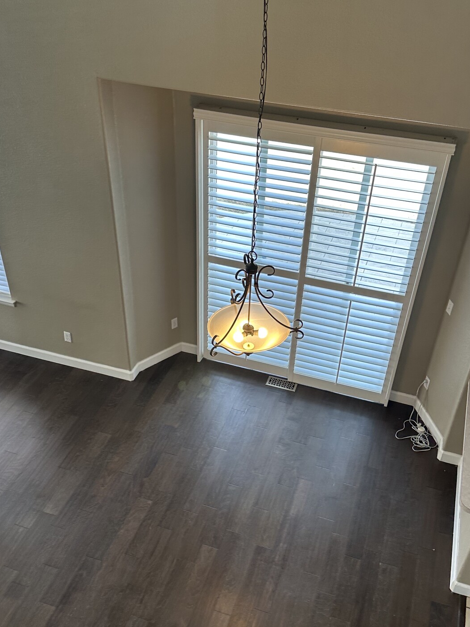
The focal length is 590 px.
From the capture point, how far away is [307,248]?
18.0ft

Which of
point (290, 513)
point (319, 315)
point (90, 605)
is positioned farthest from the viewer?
point (319, 315)

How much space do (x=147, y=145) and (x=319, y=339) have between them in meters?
2.43

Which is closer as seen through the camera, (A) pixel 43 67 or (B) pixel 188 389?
(A) pixel 43 67

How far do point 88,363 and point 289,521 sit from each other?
280 cm

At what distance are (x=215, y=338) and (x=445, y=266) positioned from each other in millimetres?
2865

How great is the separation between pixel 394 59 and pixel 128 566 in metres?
4.00

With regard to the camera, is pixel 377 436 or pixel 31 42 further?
pixel 377 436

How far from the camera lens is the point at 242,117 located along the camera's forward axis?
508 cm

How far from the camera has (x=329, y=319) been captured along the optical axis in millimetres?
5733

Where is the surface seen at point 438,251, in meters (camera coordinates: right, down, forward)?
(1.77, -0.53, 5.23)

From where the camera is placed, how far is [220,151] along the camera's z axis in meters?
5.32

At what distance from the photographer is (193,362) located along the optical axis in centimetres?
653

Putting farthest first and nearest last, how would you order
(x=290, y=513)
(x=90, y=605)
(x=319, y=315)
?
(x=319, y=315)
(x=290, y=513)
(x=90, y=605)

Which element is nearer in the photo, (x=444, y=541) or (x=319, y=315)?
(x=444, y=541)

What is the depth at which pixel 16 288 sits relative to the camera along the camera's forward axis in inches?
241

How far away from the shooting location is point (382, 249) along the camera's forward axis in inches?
208

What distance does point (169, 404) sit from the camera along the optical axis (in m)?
5.94

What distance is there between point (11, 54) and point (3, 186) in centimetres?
117

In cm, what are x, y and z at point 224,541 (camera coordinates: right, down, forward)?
(-8, 184, 462)

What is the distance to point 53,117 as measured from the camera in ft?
16.3

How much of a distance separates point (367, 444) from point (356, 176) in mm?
2445

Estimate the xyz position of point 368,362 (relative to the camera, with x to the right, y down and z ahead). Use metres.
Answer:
(1.31, 0.48, 5.80)
